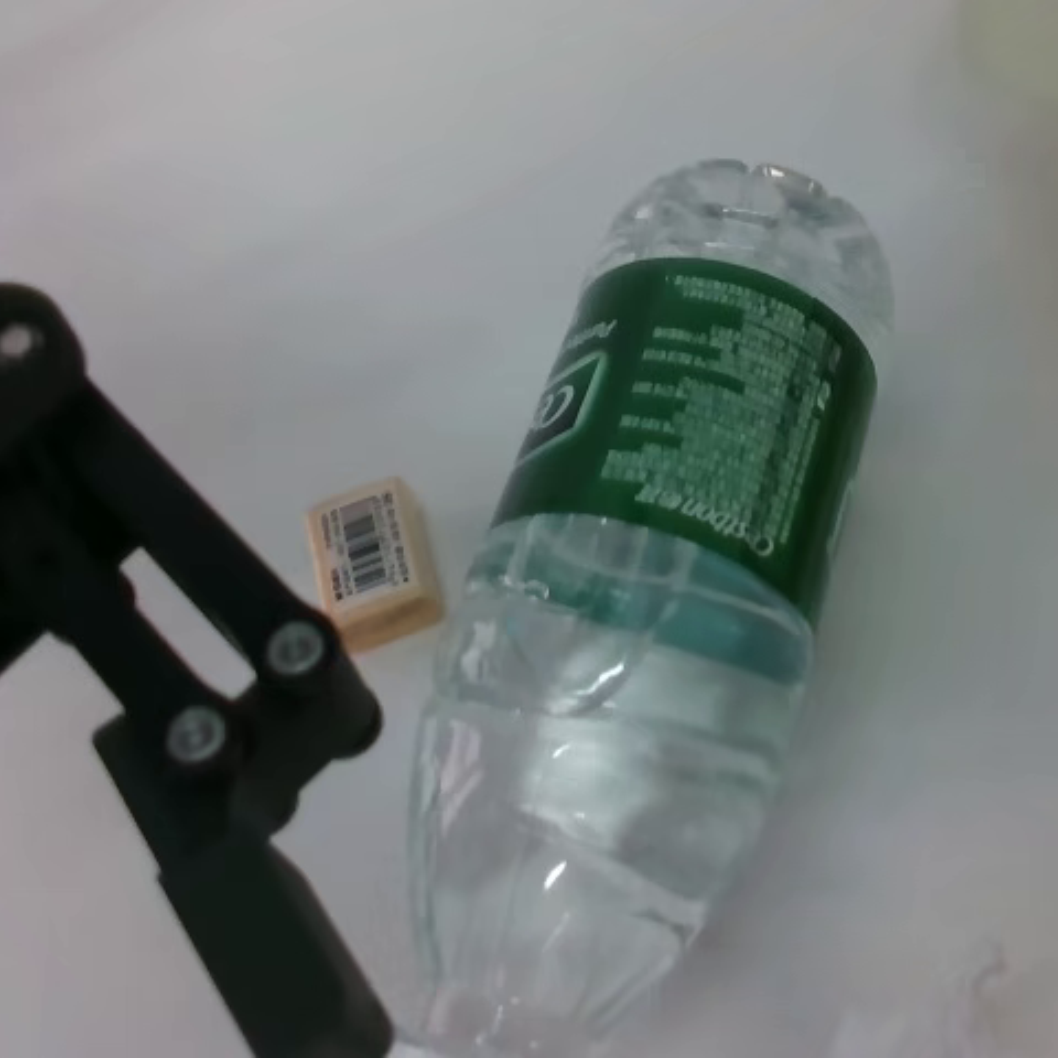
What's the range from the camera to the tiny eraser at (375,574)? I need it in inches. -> 10.5 in.
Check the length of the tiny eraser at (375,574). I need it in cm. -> 3.3 cm.
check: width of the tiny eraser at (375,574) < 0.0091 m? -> Nope.
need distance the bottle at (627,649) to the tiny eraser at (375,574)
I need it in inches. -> 3.4 in.
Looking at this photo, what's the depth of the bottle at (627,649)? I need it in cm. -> 19.9 cm.
